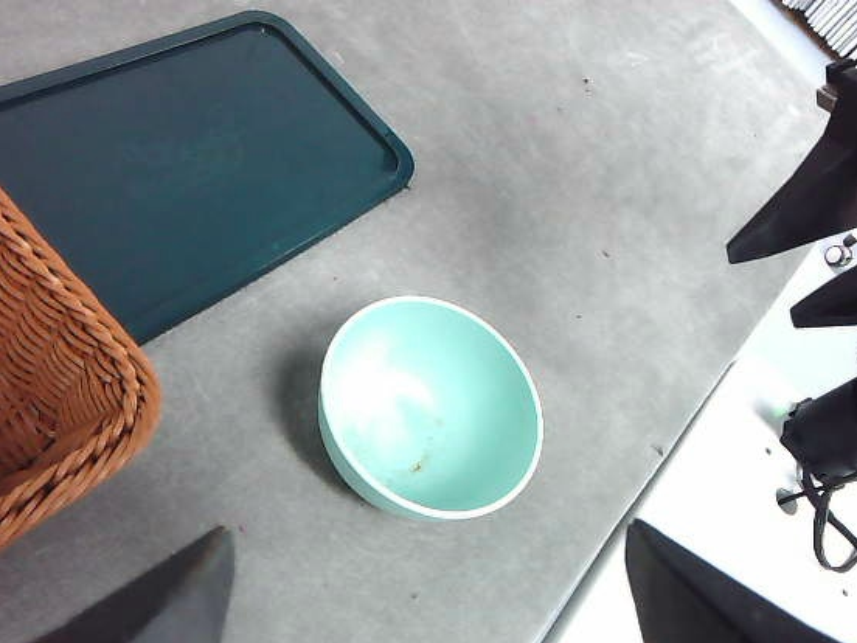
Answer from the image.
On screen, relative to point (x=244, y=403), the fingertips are lower.
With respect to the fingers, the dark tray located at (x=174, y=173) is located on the left.
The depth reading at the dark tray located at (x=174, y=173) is 409 mm.
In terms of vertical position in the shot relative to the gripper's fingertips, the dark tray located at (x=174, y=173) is further up.
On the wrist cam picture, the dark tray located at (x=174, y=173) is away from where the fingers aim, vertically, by 36 mm up.
